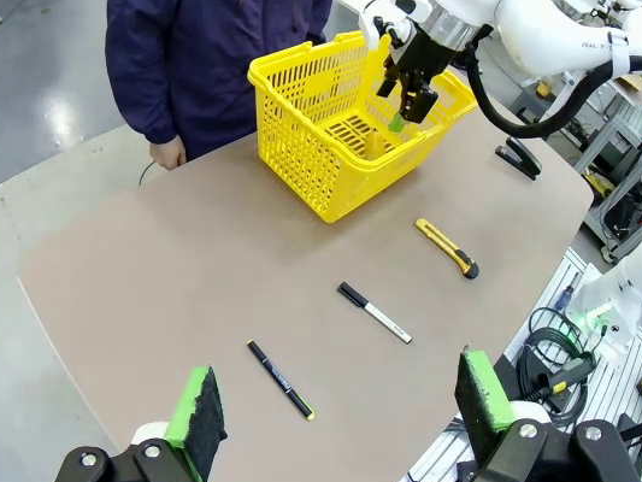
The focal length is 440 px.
- Euclidean distance the spot at pixel <0, 68> to the spot at pixel <21, 292> (metres): 1.54
- the spot at pixel <311, 319>/the spot at pixel <40, 86> farther from lens: spot at pixel <40, 86>
- estimated depth of the spot at pixel <0, 68> (metres): 1.91
- 3D dist the spot at pixel <410, 28> to the spot at pixel <625, 152> (metres): 2.92
- the spot at pixel <311, 319> to the spot at pixel <40, 86> straight line (metres): 2.19
- measured depth of the spot at pixel <445, 474> (metres): 0.68
